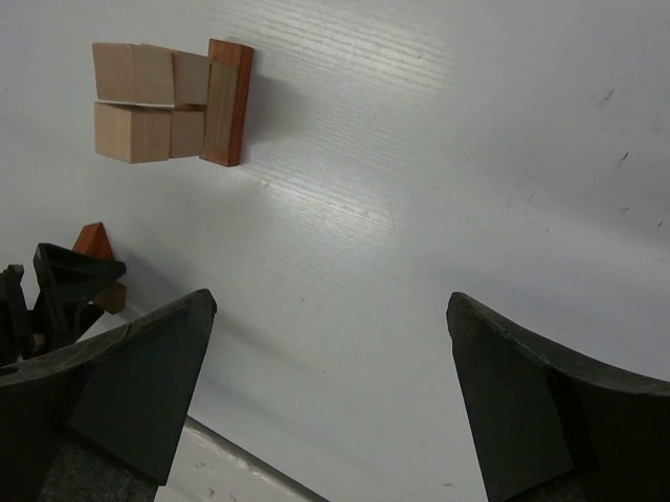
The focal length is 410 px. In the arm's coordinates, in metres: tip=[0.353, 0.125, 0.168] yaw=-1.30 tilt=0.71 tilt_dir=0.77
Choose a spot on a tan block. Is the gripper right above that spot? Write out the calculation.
Tan block: pixel (131, 133)
Going straight down, the gripper lands at: (424, 220)
Gap right in the image ≈ -0.144 m
Gap up in the image ≈ 0.060 m
Image right, in the arm's axes = (cos(yaw), sin(yaw)) = (cos(-1.30), sin(-1.30)) = (0.267, -0.964)
Image up, in the arm's axes = (-sin(yaw), cos(yaw)) = (0.964, 0.267)
Move = gap right × image right + gap up × image up = -0.144 × (0.267, -0.964) + 0.060 × (0.964, 0.267) = (0.019, 0.155) m
Target = tip + move = (0.353, 0.125) + (0.019, 0.155) = (0.372, 0.280) m
Length of the move = √(0.019² + 0.155²) = 0.156 m
Lined up (within 0.02 m)? 0.156 ≥ 0.02, so no
